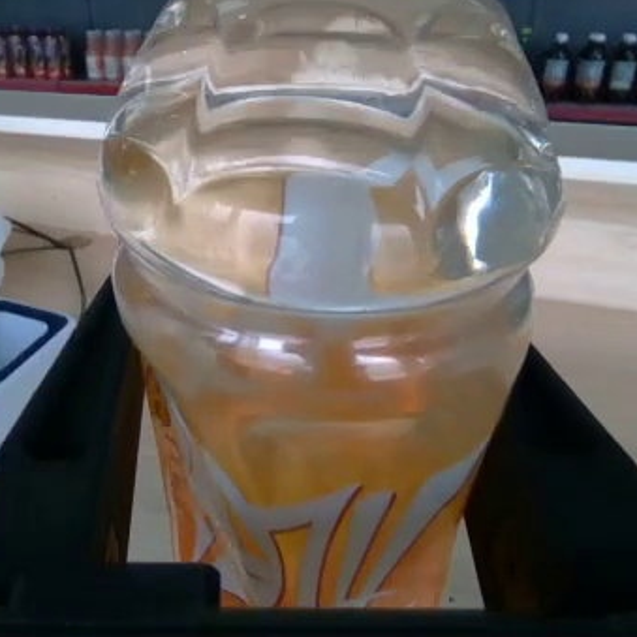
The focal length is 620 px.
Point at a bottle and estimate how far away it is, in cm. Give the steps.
Position in the image: (594, 55)
Edge pixels: (584, 99), (598, 33)
Size in the image = sqrt((598 - 584)^2 + (99 - 33)^2) = 67 px
True size ≈ 16.7 cm
Depth = focal length * true size / size in the image = 620 * 16.7 / 67 = 154.5 cm
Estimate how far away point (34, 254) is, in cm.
73.5
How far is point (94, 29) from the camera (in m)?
2.139
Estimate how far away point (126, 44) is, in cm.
199.5
